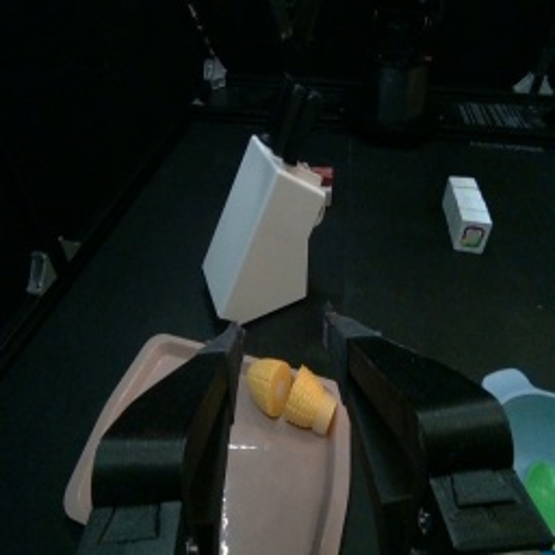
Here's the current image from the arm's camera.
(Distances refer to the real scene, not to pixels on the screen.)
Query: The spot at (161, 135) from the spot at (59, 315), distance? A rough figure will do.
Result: 0.39 m
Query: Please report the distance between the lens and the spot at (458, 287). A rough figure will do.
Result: 0.47 m
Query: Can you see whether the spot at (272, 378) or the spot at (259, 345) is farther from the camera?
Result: The spot at (259, 345)
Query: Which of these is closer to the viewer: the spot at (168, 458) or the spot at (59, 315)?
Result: The spot at (168, 458)
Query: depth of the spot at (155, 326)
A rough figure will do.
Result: 0.43 m
